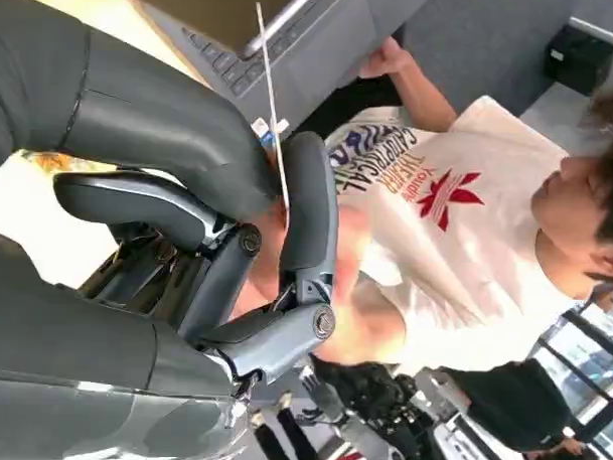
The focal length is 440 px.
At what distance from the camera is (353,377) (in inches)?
74.65

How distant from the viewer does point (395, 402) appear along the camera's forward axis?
5.999 ft

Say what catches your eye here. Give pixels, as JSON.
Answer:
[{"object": "card", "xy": [271, 107]}]

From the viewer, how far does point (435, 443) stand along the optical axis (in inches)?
68.08

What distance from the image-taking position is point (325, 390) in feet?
5.969

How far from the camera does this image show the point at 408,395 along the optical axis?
1880mm
